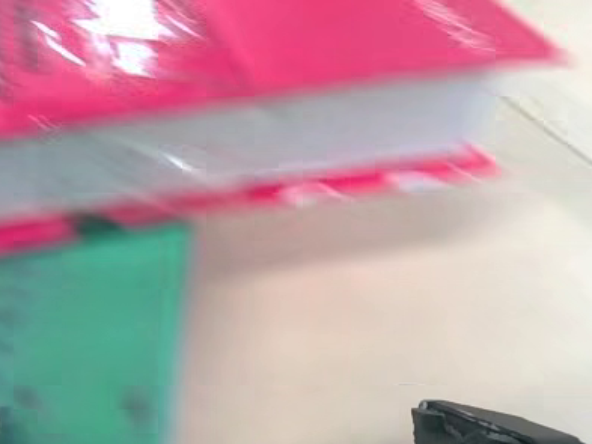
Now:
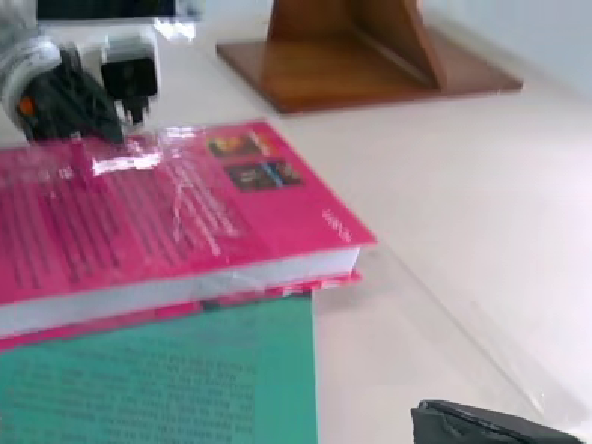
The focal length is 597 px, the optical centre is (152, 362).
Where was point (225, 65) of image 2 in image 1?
out of view
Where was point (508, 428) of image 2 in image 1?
on the gripper
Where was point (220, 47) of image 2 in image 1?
out of view
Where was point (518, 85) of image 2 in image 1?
out of view
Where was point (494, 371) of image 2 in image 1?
[527, 113]
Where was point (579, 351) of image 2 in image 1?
out of view
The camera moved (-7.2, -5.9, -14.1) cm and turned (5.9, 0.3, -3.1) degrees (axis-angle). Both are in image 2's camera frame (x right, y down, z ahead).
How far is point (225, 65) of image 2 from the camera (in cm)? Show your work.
In image 1: out of view, so can't triangulate
Estimated depth ≈ 62.8 cm
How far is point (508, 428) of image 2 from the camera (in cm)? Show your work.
In image 1: it moves with the camera, so can't triangulate
Estimated depth ≈ 7.8 cm
